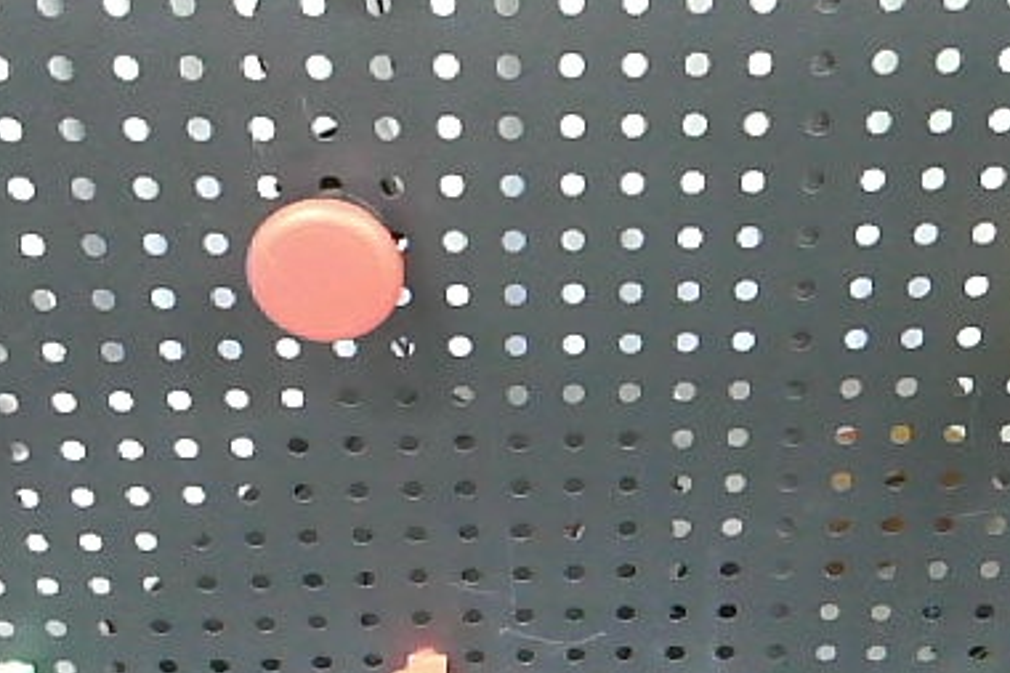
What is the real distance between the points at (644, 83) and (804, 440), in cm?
11.6
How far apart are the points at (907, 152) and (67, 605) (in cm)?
28.1
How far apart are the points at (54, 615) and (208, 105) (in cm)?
17.4
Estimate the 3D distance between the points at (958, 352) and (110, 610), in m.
0.265
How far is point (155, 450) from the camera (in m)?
0.374
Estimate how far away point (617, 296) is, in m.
0.357
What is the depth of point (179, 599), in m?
0.398
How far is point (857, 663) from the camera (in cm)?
41.5
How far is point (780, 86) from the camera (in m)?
0.332
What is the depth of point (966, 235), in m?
0.351
